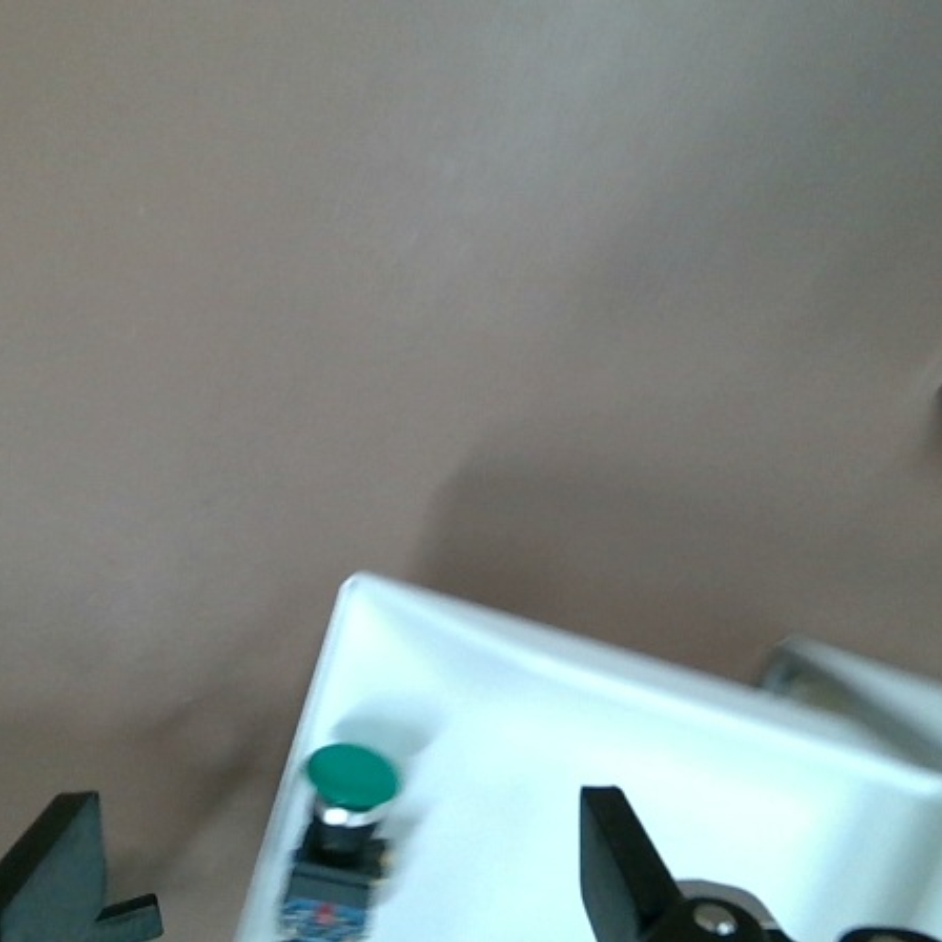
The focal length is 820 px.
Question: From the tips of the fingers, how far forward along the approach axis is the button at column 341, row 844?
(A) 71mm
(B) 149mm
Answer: (B) 149mm

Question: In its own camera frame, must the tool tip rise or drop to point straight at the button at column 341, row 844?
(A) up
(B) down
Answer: (B) down

